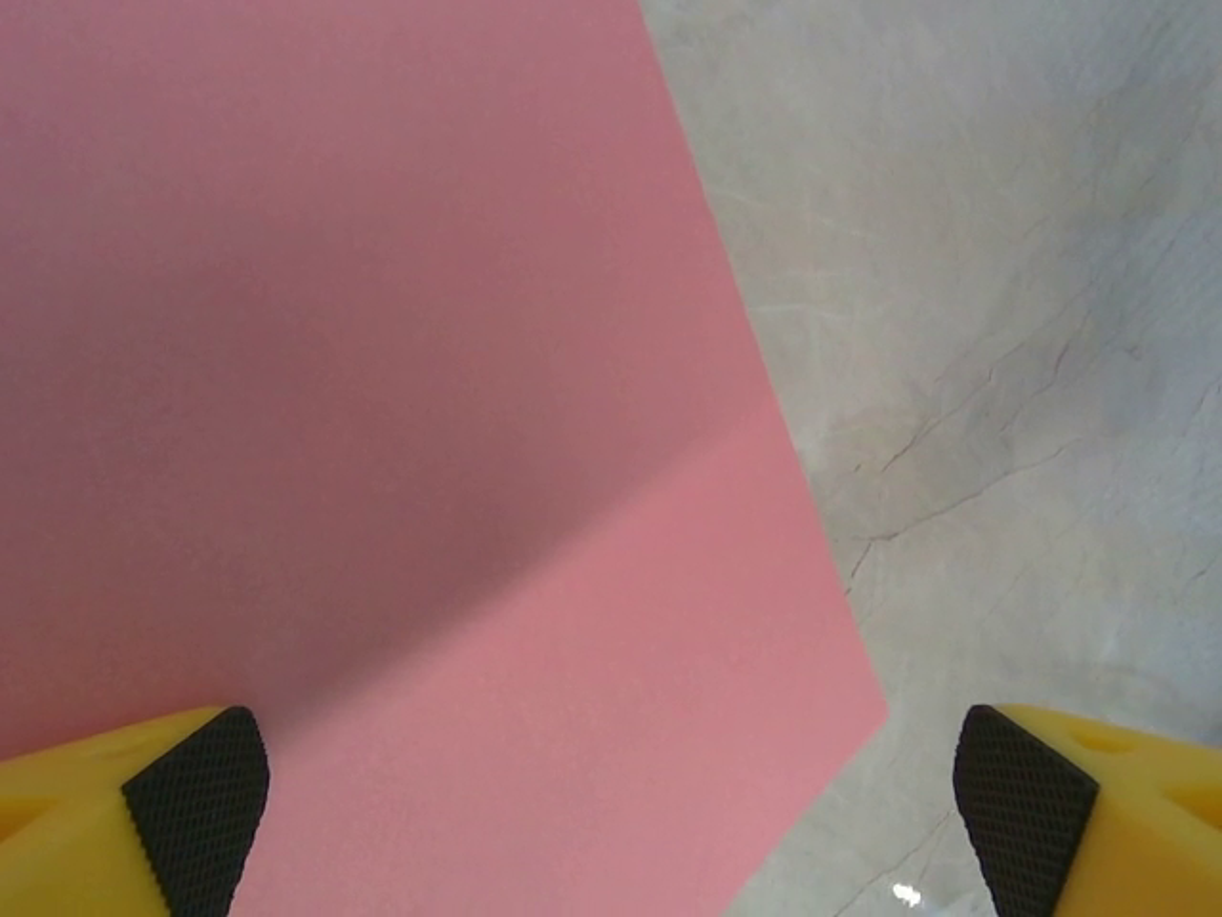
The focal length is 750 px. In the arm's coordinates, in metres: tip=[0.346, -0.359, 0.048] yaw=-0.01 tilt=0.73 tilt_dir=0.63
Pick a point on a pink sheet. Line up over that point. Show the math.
Pink sheet: pixel (396, 453)
Where the gripper would land: (504, 687)
Error right in the picture ≈ -0.016 m
Error up in the picture ≈ 0.036 m
Picture right, in the arm's axes = (cos(yaw), sin(yaw)) = (cos(-0.01), sin(-0.01)) = (1.000, -0.010)
Picture up, in the arm's axes = (-sin(yaw), cos(yaw)) = (0.010, 1.000)
Move = error right * picture right + error up * picture up = -0.016 * (1.000, -0.010) + 0.036 * (0.010, 1.000) = (-0.016, 0.036) m
Goal = tip + move = (0.346, -0.359) + (-0.016, 0.036) = (0.330, -0.323) m
Length of the move = sqrt((-0.016)^2 + 0.036^2) = 0.039 m
Lined up before the move (within 0.02 m)? 0.039 >= 0.02, so no
